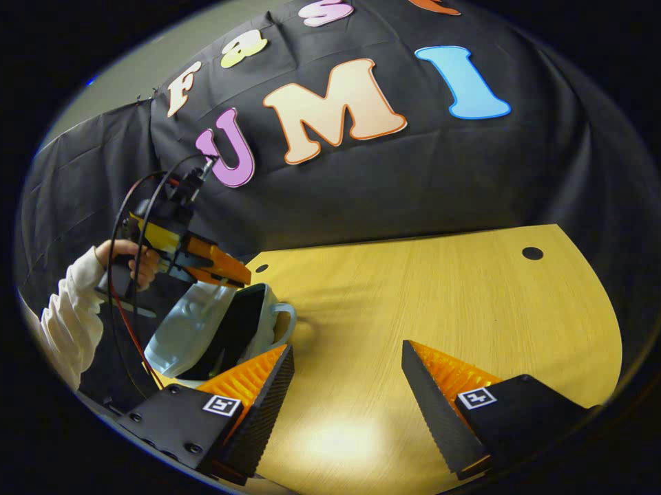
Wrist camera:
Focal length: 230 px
Looking through the camera, the spot at pixel column 392, row 196 is about 0.595 metres away.
In this image, the depth of the spot at pixel column 254, row 143 is roughly 0.640 metres.
The distance between the lens and the spot at pixel column 309, row 188 is 0.671 metres.
